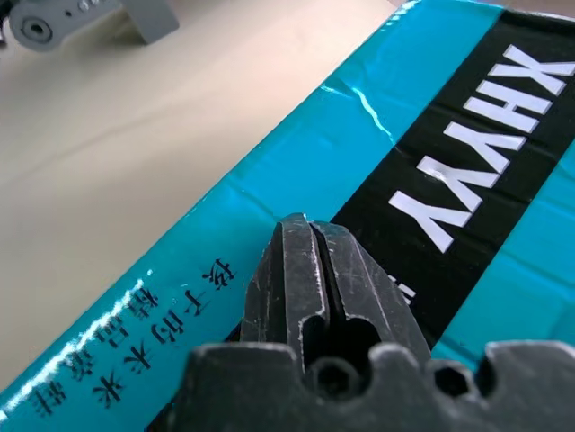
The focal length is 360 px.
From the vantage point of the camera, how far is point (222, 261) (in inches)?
4.57

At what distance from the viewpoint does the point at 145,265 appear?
0.121 metres

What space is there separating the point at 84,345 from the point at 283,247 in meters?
0.077

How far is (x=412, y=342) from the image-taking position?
2.45 inches

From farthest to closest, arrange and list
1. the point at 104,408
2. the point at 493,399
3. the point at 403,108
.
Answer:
the point at 403,108
the point at 104,408
the point at 493,399

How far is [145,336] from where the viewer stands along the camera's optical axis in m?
0.106

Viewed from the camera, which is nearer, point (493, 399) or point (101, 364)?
point (493, 399)

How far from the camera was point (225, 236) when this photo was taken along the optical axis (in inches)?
4.71

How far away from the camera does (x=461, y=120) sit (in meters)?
0.131

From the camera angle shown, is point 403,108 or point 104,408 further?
point 403,108

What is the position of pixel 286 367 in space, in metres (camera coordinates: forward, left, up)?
(0.058, 0.000, -0.025)

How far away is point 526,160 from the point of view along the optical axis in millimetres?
119

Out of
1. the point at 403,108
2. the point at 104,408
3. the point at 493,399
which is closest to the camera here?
the point at 493,399

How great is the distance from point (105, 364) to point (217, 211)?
58 mm

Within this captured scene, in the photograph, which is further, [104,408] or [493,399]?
[104,408]

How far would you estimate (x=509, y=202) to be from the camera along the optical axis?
0.113 meters

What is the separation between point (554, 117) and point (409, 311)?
108 mm

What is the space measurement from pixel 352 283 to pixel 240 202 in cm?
6.5

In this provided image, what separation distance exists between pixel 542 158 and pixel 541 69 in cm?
4.3

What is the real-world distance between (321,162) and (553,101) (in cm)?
8.8

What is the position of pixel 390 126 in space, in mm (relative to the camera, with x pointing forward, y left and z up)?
(133, -40, 33)

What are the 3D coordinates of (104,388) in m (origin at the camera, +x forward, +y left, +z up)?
(0.101, 0.052, -0.050)

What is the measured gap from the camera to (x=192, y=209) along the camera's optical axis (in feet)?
0.422
